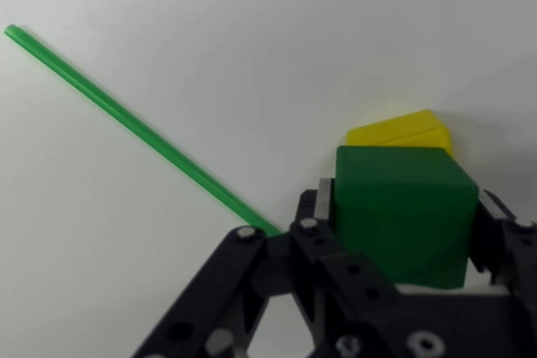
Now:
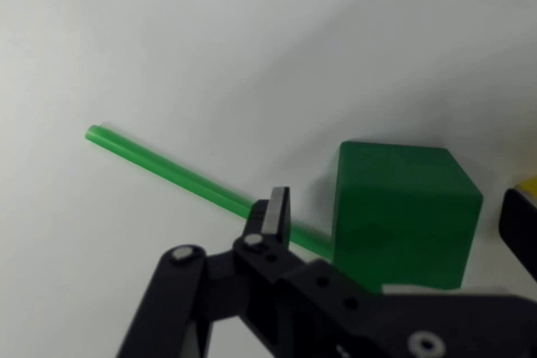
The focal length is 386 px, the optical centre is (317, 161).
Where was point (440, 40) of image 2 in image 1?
out of view
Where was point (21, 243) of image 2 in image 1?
out of view
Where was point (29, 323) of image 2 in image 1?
out of view
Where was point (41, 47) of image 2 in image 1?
out of view
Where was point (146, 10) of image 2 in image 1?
out of view
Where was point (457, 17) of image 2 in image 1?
out of view
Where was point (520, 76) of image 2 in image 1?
[355, 41]
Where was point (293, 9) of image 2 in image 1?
out of view
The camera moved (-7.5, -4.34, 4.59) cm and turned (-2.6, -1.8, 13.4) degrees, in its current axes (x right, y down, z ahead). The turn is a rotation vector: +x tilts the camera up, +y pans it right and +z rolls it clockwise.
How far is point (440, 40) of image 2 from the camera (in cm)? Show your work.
In image 1: out of view, so can't triangulate
Depth by eye: about 15.9 cm
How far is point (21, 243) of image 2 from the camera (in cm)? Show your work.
In image 1: out of view, so can't triangulate
Depth by eye: about 21.0 cm
